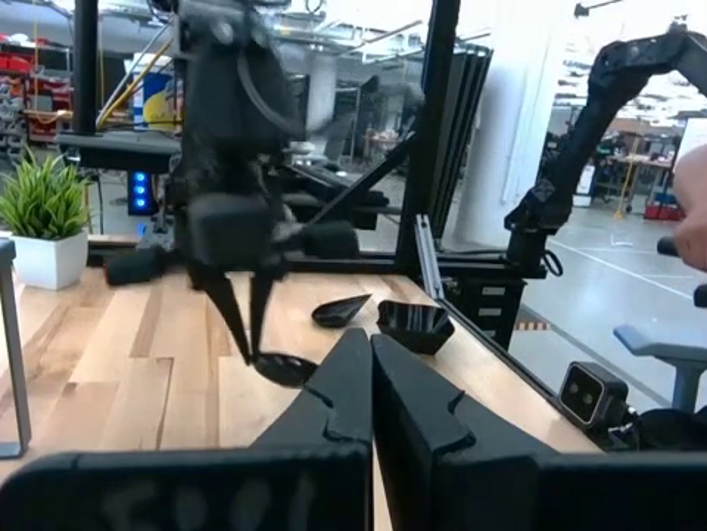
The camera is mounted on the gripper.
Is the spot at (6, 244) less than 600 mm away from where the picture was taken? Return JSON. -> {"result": true}
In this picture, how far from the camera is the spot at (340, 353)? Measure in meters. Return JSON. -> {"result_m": 0.091}
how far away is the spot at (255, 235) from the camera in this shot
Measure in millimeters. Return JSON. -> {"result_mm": 300}
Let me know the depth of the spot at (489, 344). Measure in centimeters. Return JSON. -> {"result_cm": 59.7}
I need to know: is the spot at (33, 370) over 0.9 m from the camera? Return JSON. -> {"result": false}
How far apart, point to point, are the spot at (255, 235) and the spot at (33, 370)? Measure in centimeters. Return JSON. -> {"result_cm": 28.8}
